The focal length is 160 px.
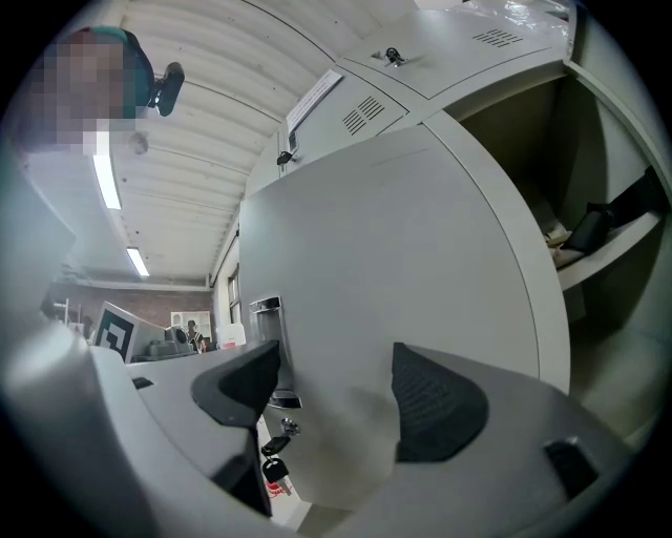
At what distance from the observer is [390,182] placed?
0.14 m

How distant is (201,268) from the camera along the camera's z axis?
9.941 ft

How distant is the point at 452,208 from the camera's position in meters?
0.12

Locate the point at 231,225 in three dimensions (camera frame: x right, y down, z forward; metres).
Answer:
(-1.673, -0.639, 2.248)

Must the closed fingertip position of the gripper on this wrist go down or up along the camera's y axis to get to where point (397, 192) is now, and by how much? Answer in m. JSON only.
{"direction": "up", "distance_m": 0.119}

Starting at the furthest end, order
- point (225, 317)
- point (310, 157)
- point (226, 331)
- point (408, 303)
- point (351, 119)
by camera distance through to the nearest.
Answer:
point (225, 317) → point (226, 331) → point (310, 157) → point (351, 119) → point (408, 303)

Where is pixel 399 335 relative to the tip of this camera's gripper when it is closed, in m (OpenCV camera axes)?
(0.052, -0.004, -0.005)

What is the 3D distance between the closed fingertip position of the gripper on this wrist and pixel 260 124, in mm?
1836

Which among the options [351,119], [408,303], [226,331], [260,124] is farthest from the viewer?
[226,331]

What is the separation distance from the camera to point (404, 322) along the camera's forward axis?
104 mm

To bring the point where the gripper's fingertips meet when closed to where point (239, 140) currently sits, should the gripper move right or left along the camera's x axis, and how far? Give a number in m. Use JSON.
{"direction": "left", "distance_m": 0.937}

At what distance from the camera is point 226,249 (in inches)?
106.85

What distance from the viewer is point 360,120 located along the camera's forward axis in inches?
7.83

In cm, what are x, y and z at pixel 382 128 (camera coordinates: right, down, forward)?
(6.4, -18.6, 17.2)

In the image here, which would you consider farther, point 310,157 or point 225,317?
point 225,317

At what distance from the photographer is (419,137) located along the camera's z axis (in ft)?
0.41

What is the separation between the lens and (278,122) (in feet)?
3.77

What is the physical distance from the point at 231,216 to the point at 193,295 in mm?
3217

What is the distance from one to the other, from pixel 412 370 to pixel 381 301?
0.05m

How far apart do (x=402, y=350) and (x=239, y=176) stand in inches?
85.64

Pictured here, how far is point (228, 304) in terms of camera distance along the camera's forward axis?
3502 millimetres

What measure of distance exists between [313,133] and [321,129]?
0.097 feet

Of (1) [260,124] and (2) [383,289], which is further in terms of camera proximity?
(1) [260,124]

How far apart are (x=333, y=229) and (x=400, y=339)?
10.8 cm

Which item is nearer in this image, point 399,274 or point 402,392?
point 402,392

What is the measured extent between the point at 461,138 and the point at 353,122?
17.9 cm

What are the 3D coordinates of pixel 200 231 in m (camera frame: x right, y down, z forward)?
(-2.184, -0.539, 2.074)
